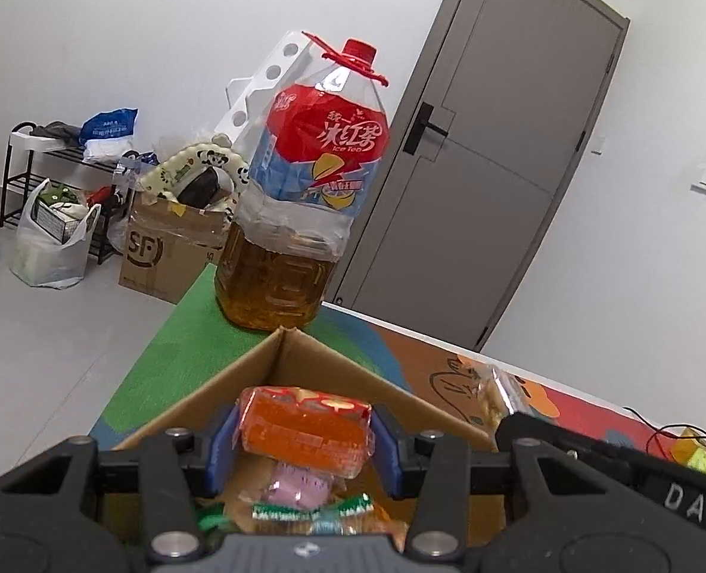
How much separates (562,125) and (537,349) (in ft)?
3.35

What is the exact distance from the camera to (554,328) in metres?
1.69

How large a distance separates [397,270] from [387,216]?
25.6 centimetres

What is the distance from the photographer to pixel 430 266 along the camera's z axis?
2034mm

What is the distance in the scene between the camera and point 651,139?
4.480ft

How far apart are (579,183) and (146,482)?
2.10m

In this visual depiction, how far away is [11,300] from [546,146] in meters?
2.30

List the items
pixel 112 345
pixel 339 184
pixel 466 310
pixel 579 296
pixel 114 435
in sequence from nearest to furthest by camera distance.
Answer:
pixel 114 435, pixel 339 184, pixel 112 345, pixel 579 296, pixel 466 310

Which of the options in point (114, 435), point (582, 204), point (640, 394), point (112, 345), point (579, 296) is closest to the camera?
point (114, 435)

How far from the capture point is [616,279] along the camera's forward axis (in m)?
1.42

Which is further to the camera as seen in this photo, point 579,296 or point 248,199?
point 579,296

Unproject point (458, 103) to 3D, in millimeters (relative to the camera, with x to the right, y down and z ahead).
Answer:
(462, -778, 1753)

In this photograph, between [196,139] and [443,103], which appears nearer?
[196,139]

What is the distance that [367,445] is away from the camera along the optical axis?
13.4cm

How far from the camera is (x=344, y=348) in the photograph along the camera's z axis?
1.564 feet

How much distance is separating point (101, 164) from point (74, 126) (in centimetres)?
33.3

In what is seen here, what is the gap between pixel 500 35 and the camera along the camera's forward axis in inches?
64.38

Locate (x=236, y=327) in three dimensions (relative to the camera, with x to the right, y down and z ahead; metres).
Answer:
(-0.114, 0.040, 0.424)

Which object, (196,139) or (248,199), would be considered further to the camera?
(196,139)

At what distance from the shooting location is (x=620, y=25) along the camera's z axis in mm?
1587

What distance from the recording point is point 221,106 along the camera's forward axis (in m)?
1.70

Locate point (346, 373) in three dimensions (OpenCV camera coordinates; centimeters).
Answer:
(-0.3, 5.0, 25.4)

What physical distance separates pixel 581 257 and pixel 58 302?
2052 millimetres
